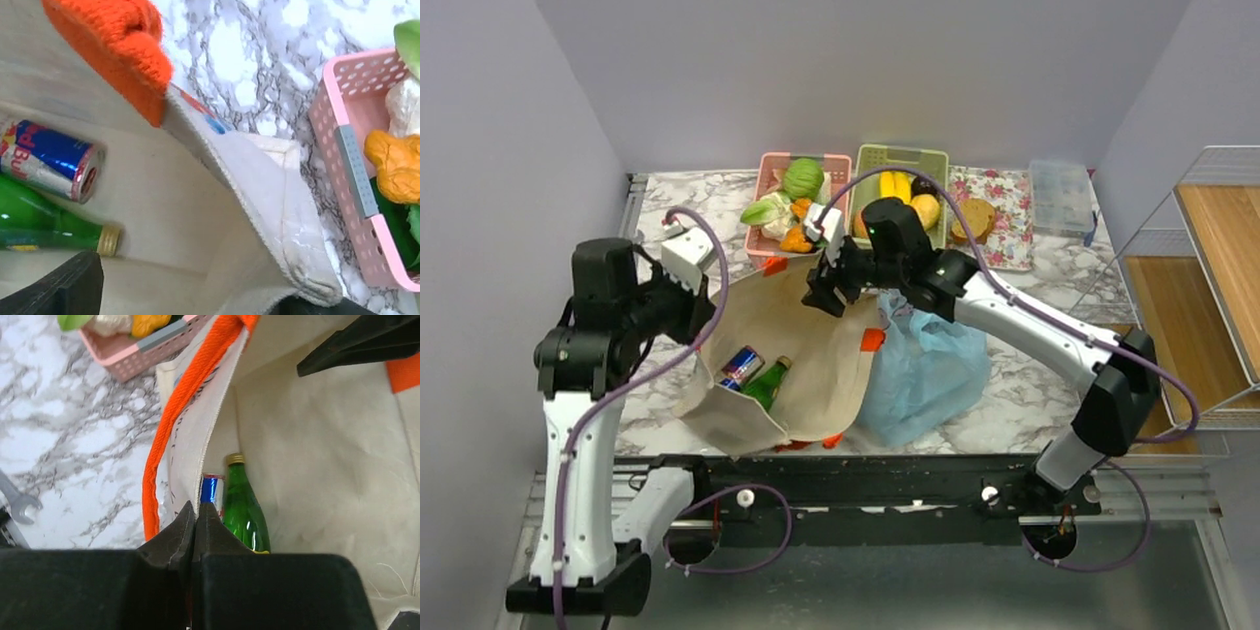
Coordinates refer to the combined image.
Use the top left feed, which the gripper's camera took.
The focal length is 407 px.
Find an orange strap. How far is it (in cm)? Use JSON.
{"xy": [109, 30], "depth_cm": 9.3}
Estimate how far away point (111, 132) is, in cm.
38.6
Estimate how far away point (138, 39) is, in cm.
9.4
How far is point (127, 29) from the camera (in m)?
0.095
